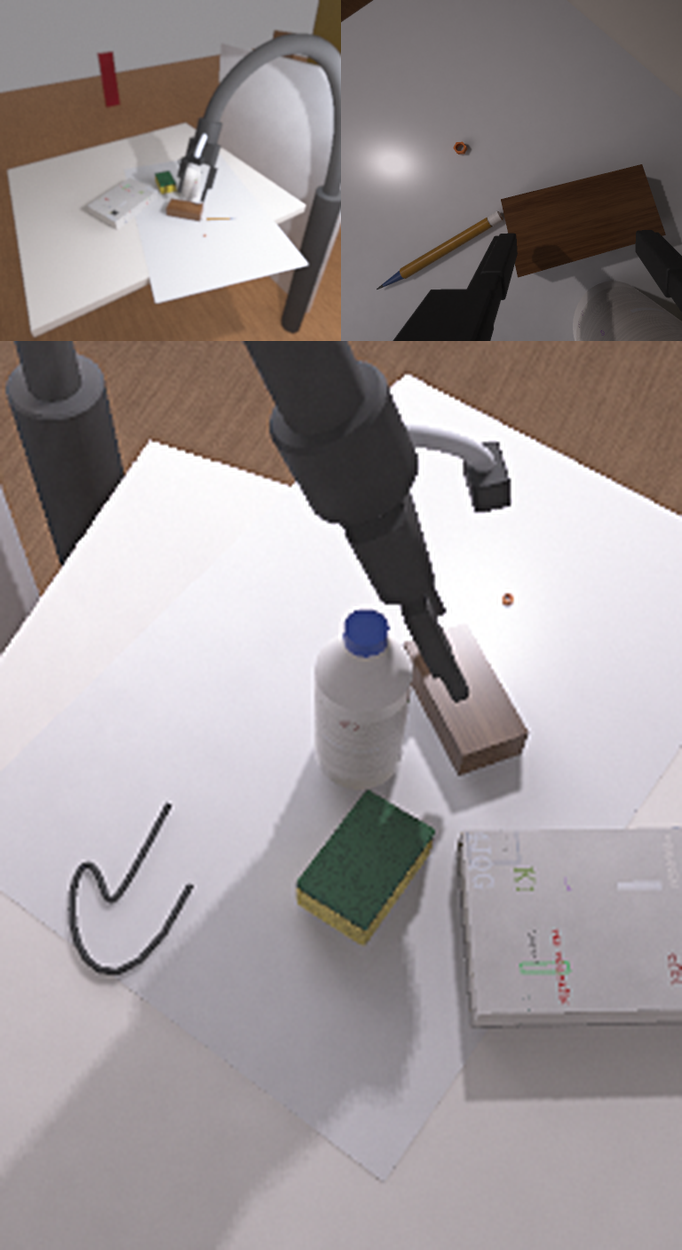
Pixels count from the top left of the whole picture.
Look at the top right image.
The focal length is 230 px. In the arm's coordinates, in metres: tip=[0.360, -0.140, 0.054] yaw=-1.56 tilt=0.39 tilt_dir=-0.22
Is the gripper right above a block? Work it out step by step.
Block: pixel (580, 218)
Going straight down, the gripper lands at: (567, 237)
Offset right in the picture ≈ 0.009 m
Offset up in the picture ≈ 0.013 m
Picture right, in the arm's axes = (cos(yaw), sin(yaw)) = (cos(-1.56), sin(-1.56)) = (0.011, -1.000)
Picture up, in the arm's axes = (-sin(yaw), cos(yaw)) = (1.000, 0.011)
Move = offset right × picture right + offset up × picture up = 0.009 × (0.011, -1.000) + 0.013 × (1.000, 0.011) = (0.013, -0.009) m
Target = tip + move = (0.360, -0.140) + (0.013, -0.009) = (0.373, -0.149) m
Distance to move = √(0.013² + (-0.009)²) = 0.016 m
Lined up (within 0.02 m)? 0.016 < 0.02, so yes
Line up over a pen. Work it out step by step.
Pen: pixel (444, 249)
Going straight down, the gripper lands at: (567, 237)
Offset right in the picture ≈ -0.094 m
Offset up in the picture ≈ -0.008 m
Picture right, in the arm's axes = (cos(yaw), sin(yaw)) = (cos(-1.56), sin(-1.56)) = (0.011, -1.000)
Picture up, in the arm's axes = (-sin(yaw), cos(yaw)) = (1.000, 0.011)
Move = offset right × picture right + offset up × picture up = -0.094 × (0.011, -1.000) + (-0.008) × (1.000, 0.011) = (-0.009, 0.094) m
Target = tip + move = (0.360, -0.140) + (-0.009, 0.094) = (0.351, -0.046) m
Distance to move = √((-0.009)² + 0.094²) = 0.094 m
Lined up before moving (within 0.02 m)? 0.094 ≥ 0.02, so no
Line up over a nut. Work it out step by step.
Nut: pixel (460, 144)
Going straight down, the gripper lands at: (567, 237)
Offset right in the picture ≈ -0.087 m
Offset up in the picture ≈ 0.079 m
Picture right, in the arm's axes = (cos(yaw), sin(yaw)) = (cos(-1.56), sin(-1.56)) = (0.011, -1.000)
Picture up, in the arm's axes = (-sin(yaw), cos(yaw)) = (1.000, 0.011)
Move = offset right × picture right + offset up × picture up = -0.087 × (0.011, -1.000) + 0.079 × (1.000, 0.011) = (0.078, 0.088) m
Target = tip + move = (0.360, -0.140) + (0.078, 0.088) = (0.438, -0.052) m
Distance to move = √(0.078² + 0.088²) = 0.118 m
Lined up before moving (within 0.02 m)? 0.118 ≥ 0.02, so no
